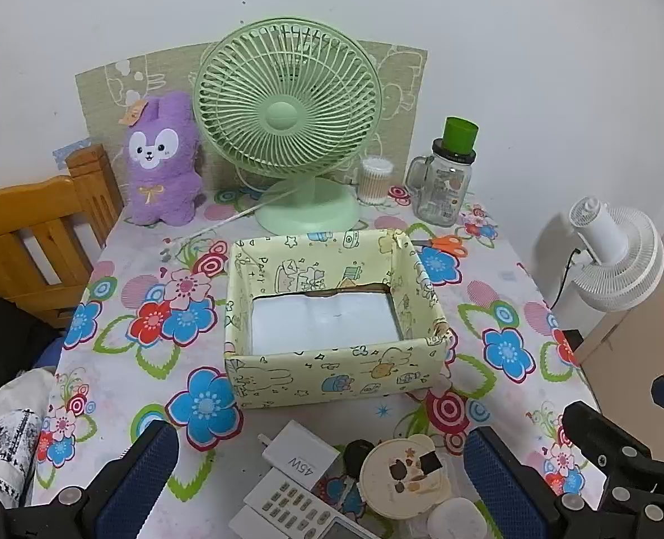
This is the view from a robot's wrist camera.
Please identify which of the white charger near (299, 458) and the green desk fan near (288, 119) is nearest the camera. white charger
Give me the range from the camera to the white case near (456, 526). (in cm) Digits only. 20.9
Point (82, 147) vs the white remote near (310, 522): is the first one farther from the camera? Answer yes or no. Yes.
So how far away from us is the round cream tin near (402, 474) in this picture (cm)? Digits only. 25.0
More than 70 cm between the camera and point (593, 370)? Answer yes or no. Yes.
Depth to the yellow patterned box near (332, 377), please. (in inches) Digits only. 11.4
